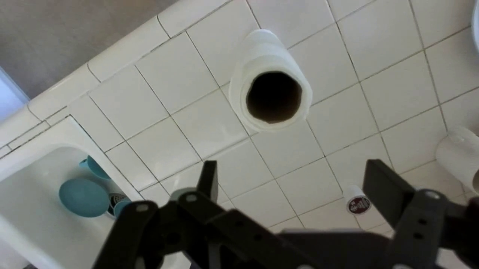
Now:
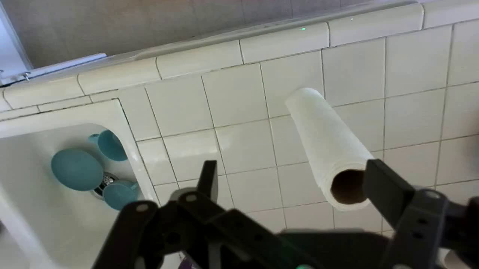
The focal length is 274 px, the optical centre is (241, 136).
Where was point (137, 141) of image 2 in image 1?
[105, 152]
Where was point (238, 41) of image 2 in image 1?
[156, 17]
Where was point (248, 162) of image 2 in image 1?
[218, 141]
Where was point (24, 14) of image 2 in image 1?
[24, 73]
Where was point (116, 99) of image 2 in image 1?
[69, 116]
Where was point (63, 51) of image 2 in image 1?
hidden
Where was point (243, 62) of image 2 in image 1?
[169, 37]
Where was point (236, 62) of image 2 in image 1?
[163, 39]
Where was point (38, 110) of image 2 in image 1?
[9, 148]
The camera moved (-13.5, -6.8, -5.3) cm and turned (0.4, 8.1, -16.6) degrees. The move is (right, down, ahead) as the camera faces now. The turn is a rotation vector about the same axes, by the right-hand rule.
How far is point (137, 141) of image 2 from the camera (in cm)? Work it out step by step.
In image 1: (105, 152)
Lens distortion: small
Corrected for the turn = (105, 152) rotated by (-0.4, -8.1, 16.6) degrees = (54, 107)
Disparity in x = 54 - 137 = -83 px
Pixels from centre = 54 - 241 = -187 px
Depth = (focal length * move right - pixels from centre * move ahead) / disparity = (274 * (-13.5) - (-187) * (-5.3)) / (-83) = (-3699 - 991.1) / (-83) = -4690.1 / (-83) = 56.5 cm
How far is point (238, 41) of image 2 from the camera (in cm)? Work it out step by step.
In image 1: (156, 17)
Lens distortion: small
Corrected for the turn = (156, 17) rotated by (-0.4, -8.1, 16.6) degrees = (152, -12)
Disparity in x = 152 - 238 = -86 px
Pixels from centre = 152 - 241 = -89 px
Depth = (focal length * move right - pixels from centre * move ahead) / disparity = (274 * (-13.5) - (-89) * (-5.3)) / (-86) = (-3699 - 471.7) / (-86) = -4170.7 / (-86) = 48.5 cm
